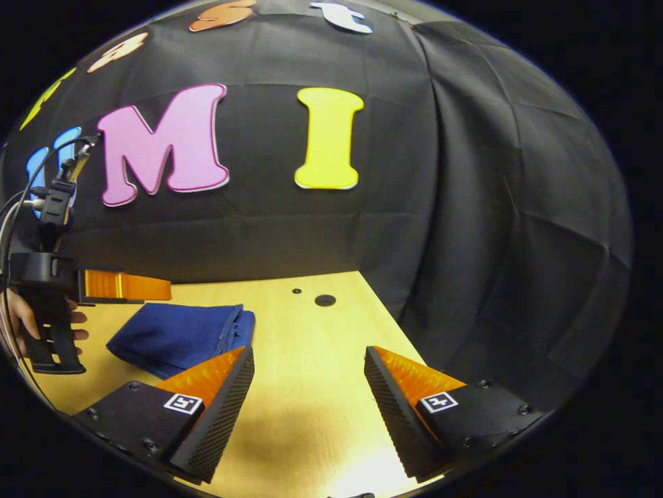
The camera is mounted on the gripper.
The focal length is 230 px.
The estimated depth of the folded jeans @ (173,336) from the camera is 32.9cm.
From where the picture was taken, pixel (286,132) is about 42.3cm away.
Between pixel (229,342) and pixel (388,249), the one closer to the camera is pixel (229,342).
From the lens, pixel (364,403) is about 26.7cm away.
